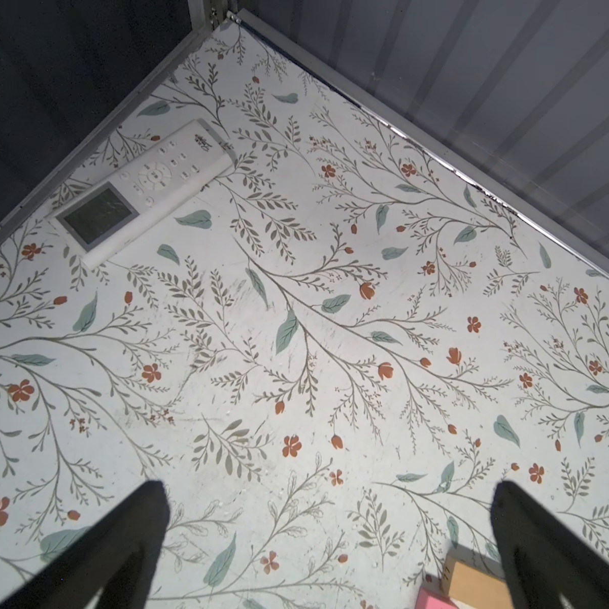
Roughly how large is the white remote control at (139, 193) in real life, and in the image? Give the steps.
Physical size ≈ 15.3 cm
Edge pixels: (68, 245), (216, 139)
Size in the image = sqrt((216 - 68)^2 + (245 - 139)^2) = 182 px
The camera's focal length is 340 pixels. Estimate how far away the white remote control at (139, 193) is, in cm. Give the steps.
Depth = focal length * physical size / size in the image = 340 * 15.3 / 182 = 28.6 cm
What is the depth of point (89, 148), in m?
0.362
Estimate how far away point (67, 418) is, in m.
0.258
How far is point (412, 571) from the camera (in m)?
0.281
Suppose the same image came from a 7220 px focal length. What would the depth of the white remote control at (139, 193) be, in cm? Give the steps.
Depth = focal length * physical size / size in the image = 7220 * 15.3 / 182 = 607.0 cm
